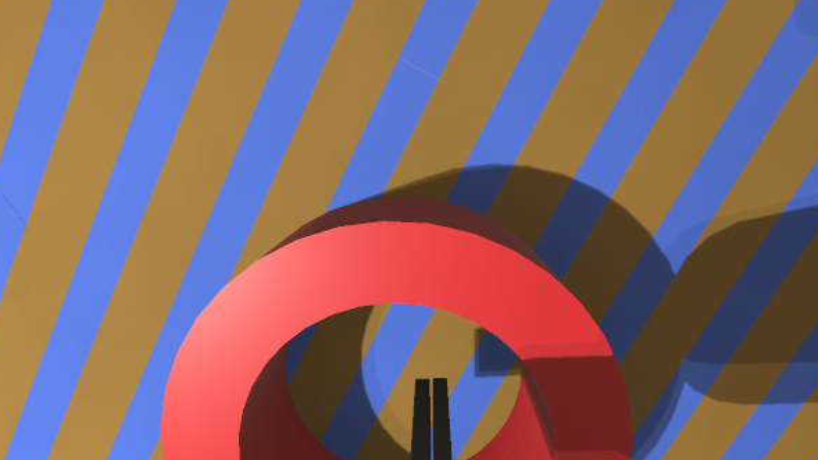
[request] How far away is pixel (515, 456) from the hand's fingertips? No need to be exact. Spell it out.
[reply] Thirty-five millimetres.
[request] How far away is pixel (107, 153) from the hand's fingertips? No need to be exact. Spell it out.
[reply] One hundred nineteen millimetres.
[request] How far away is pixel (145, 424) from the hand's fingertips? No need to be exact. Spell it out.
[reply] One hundred two millimetres.
